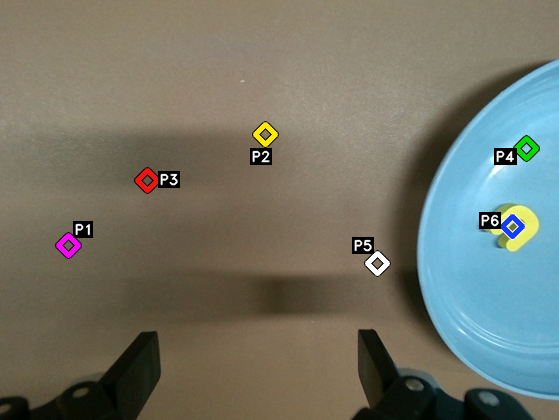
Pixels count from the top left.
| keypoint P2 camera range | 19.0 cm |
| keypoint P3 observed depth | 19.3 cm |
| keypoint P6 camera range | 19.7 cm |
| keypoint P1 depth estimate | 20.0 cm |
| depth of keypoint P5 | 20.5 cm |
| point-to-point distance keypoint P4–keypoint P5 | 10.6 cm |
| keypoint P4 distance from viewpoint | 18.9 cm |
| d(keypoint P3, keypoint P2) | 7.3 cm |
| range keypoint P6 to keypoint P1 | 26.3 cm |
